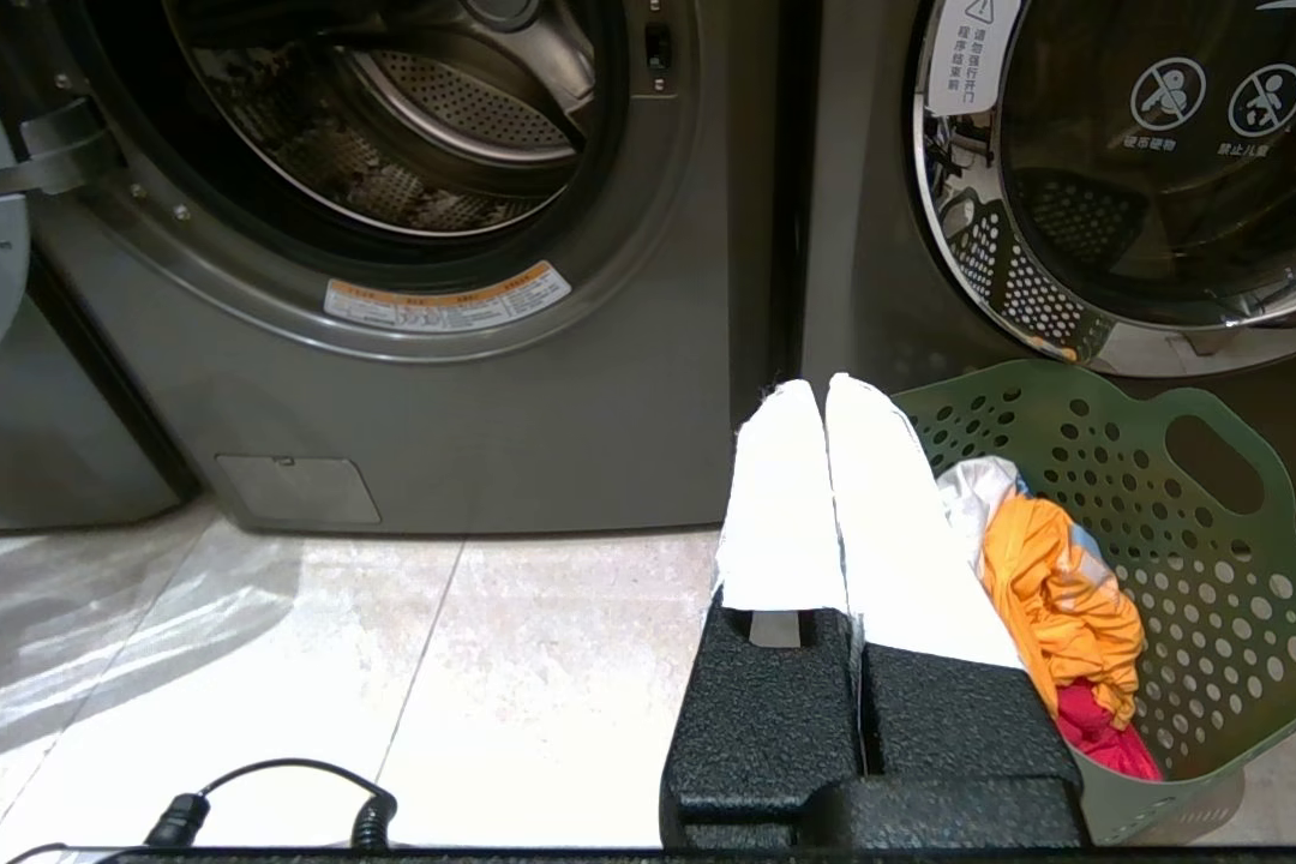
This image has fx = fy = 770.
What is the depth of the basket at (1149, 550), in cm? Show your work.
Actual size ≈ 37.2 cm
Edges: (1063, 364), (1246, 760)
Size in pixels = √((1246 − 1063)² + (760 − 364)²) = 436 px
Distance = focal length × actual size ÷ size in pixels = 770 × 37.2 ÷ 436 = 65.7 cm
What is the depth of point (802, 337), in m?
0.77
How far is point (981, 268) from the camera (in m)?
0.67
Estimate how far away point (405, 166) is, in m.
1.05
